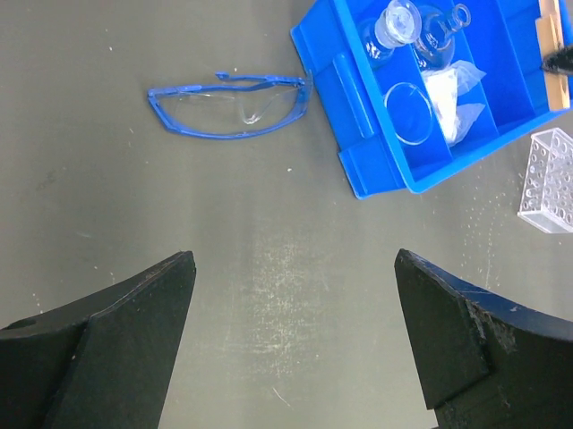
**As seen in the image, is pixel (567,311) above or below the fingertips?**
below

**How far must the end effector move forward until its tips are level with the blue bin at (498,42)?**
14.1 in

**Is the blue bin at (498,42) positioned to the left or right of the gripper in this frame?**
right

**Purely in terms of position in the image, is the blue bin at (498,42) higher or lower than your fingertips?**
higher

